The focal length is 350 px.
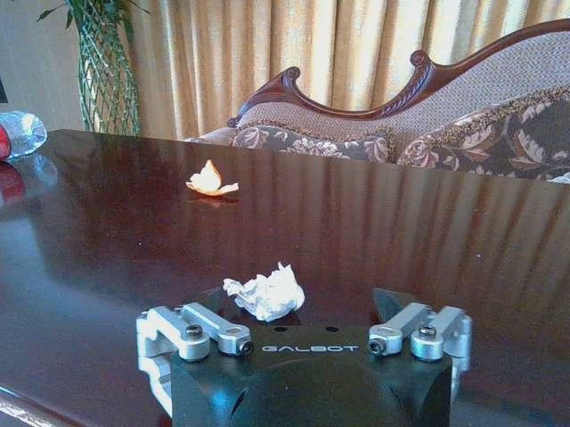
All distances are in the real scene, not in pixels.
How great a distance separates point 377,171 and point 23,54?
8.814 feet

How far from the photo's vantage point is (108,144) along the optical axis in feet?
1.929

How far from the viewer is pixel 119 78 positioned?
1.855 metres

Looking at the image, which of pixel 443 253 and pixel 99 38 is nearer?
pixel 443 253

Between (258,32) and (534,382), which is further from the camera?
(258,32)

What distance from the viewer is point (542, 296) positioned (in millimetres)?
230

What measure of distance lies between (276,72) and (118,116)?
3.251 feet

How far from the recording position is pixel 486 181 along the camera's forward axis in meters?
0.425

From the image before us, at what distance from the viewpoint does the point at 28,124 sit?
513 mm

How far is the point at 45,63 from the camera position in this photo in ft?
7.725

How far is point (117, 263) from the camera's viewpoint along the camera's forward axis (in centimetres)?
26.4

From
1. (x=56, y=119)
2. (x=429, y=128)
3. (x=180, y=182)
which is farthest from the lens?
(x=56, y=119)

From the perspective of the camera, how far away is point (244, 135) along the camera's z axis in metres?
1.545

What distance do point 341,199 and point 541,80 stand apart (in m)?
1.357

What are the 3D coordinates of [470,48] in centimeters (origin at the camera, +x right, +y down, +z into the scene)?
(99.0, -87.5, 180.8)

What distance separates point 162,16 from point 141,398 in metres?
2.631

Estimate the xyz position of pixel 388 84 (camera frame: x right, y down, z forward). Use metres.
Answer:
(0.624, -0.765, 2.016)

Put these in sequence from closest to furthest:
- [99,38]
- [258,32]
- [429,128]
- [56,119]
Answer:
[429,128] < [99,38] < [258,32] < [56,119]

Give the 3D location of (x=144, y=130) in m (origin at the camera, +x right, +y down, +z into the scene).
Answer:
(-1.055, -0.661, 2.687)

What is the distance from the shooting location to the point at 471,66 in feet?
4.621

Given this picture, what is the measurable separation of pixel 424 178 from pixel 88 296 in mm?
381

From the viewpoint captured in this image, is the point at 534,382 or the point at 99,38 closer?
the point at 534,382

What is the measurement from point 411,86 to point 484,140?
0.435 metres
